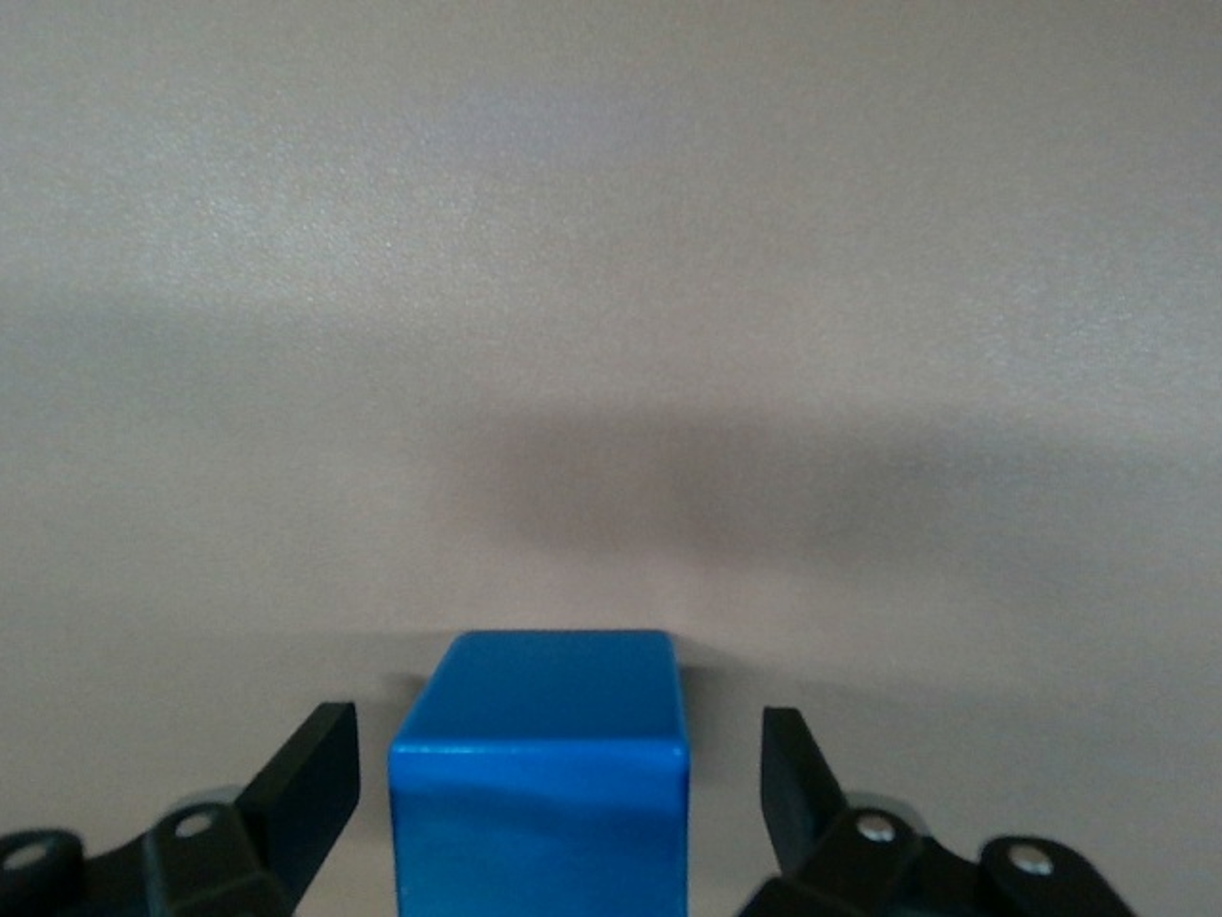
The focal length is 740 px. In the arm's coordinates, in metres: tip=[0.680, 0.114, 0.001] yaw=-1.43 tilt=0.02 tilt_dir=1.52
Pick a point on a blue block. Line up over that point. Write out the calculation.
Blue block: at (541, 746)
Where the gripper would land: (567, 730)
Offset right in the picture ≈ 0.000 m
Offset up in the picture ≈ 0.020 m (measured parallel to the ground, though from here the point appears below the landing spot)
Picture right, in the arm's axes = (cos(yaw), sin(yaw)) = (cos(-1.43), sin(-1.43)) = (0.140, -0.990)
Picture up, in the arm's axes = (-sin(yaw), cos(yaw)) = (0.990, 0.140)
Move = offset right × picture right + offset up × picture up = 0.000 × (0.140, -0.990) + 0.020 × (0.990, 0.140) = (0.020, 0.003) m
Target = tip + move = (0.680, 0.114) + (0.020, 0.003) = (0.700, 0.117) m
Distance to move = √(0.020² + 0.003²) = 0.02022 m
Lined up before the move (within 0.02 m)? 0.02022 ≥ 0.02, so no
